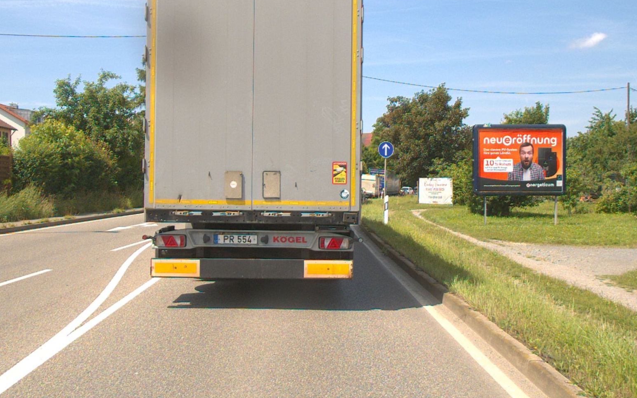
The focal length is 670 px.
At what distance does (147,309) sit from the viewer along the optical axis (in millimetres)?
7768

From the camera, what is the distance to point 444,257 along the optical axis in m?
11.7

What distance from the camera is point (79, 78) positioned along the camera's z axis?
31.7 meters

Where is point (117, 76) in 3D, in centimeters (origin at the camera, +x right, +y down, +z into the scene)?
(-1019, -594, 3325)

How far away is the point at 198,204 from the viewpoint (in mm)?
7688

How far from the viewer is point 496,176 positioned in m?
28.3

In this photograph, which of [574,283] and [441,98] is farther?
[441,98]

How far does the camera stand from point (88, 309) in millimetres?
7769

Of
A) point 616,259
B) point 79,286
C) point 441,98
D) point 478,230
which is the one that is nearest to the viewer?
point 79,286

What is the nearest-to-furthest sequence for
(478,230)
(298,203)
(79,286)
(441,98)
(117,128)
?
(298,203)
(79,286)
(478,230)
(117,128)
(441,98)

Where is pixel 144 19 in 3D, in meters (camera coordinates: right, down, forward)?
(-2.00, -1.97, 7.53)

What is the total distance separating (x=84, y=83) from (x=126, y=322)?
28.3 metres

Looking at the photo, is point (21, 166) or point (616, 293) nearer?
point (616, 293)

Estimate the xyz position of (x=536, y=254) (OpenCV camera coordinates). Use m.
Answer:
(5.91, 1.44, 18.34)

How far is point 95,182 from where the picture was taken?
91.6 feet

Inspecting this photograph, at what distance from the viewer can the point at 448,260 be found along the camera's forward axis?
37.6ft

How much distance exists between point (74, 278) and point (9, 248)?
16.4ft

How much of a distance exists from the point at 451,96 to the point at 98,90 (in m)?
29.8

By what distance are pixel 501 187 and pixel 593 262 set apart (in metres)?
11.6

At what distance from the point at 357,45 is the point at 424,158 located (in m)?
43.9

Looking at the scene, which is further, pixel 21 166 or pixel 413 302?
pixel 21 166

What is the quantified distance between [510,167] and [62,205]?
1793 centimetres

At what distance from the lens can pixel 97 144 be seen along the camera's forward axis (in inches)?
1218
